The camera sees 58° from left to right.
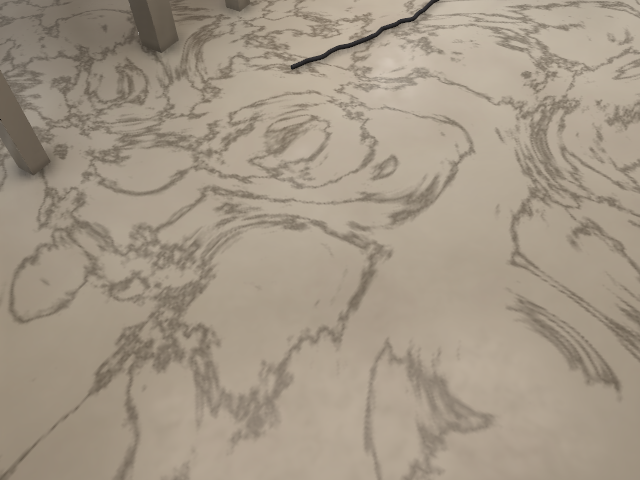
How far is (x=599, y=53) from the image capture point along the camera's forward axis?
1465 mm

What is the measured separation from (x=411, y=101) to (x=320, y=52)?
0.297m

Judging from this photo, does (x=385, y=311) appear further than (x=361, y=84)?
No

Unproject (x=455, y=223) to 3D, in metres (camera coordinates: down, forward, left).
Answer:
(-0.032, 1.142, -0.266)

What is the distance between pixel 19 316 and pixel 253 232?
0.447m

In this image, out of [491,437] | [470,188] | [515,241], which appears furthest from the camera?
[470,188]

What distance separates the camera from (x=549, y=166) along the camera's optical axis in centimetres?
122.9

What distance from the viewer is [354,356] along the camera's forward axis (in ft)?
3.193

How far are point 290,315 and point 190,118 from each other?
0.590 metres

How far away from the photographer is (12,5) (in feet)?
5.543

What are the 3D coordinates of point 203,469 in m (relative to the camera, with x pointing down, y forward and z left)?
(0.343, 0.868, 0.174)

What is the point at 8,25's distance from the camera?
1.625 meters

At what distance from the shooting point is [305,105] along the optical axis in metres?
1.375

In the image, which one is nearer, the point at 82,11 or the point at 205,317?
the point at 205,317

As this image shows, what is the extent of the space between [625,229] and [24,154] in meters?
1.221

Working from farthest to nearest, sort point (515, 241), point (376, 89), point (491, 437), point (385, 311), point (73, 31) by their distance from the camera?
1. point (73, 31)
2. point (376, 89)
3. point (515, 241)
4. point (385, 311)
5. point (491, 437)

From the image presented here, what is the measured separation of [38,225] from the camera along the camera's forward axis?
3.841ft

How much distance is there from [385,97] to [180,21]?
0.646m

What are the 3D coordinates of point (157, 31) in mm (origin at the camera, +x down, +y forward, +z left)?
(-530, 1476, 413)

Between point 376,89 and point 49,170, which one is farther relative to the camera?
point 376,89

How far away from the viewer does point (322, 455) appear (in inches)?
34.45

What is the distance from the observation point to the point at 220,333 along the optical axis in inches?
39.67

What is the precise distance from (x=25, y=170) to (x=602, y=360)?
1.197 metres
